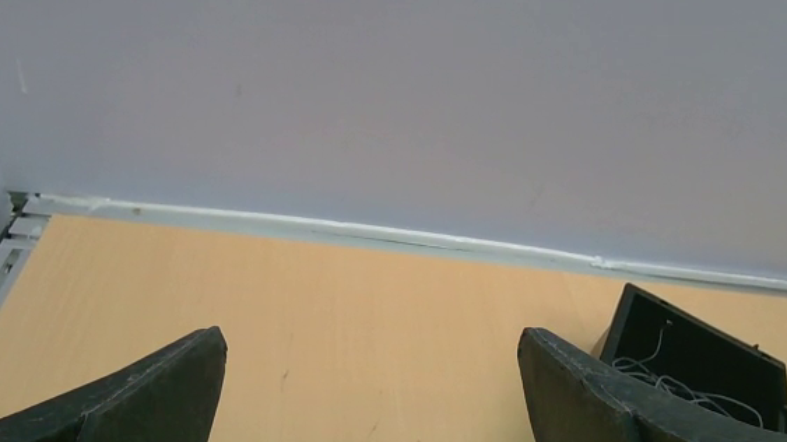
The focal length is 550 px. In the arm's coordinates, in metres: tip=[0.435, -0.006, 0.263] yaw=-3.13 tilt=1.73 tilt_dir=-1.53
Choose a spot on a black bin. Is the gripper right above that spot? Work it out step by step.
Black bin: at (701, 355)
Where the gripper would land: below the image
Error right in the image ≈ 0.311 m
Error up in the image ≈ 0.197 m
Image right, in the arm's axes = (cos(yaw), sin(yaw)) = (cos(-3.13), sin(-3.13)) = (-1.000, -0.012)
Image up, in the arm's axes = (-sin(yaw), cos(yaw)) = (0.012, -1.000)
Move = error right × image right + error up × image up = 0.311 × (-1.000, -0.012) + 0.197 × (0.012, -1.000) = (-0.309, -0.201) m
Target = tip + move = (0.435, -0.006) + (-0.309, -0.201) = (0.126, -0.207) m
Length of the move = √((-0.309)² + (-0.201)²) = 0.369 m
Lined up (within 0.02 m)? 0.369 ≥ 0.02, so no
